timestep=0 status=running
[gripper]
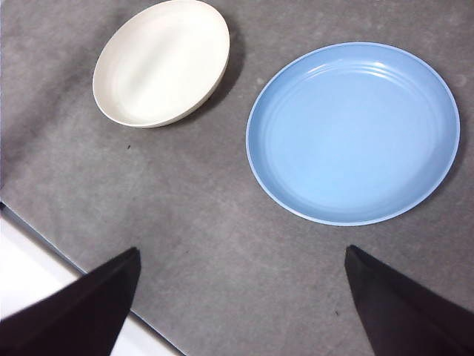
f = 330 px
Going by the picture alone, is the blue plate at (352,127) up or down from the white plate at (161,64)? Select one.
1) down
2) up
1)
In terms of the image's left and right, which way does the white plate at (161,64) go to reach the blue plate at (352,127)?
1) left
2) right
2)
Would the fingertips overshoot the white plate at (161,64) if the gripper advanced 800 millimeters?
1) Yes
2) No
1)
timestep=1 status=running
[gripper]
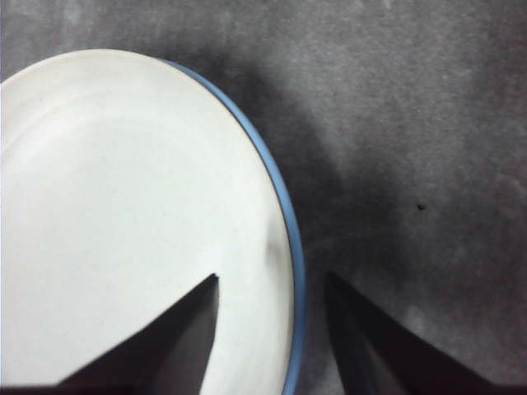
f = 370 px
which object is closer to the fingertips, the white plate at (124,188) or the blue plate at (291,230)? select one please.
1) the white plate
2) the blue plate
2)
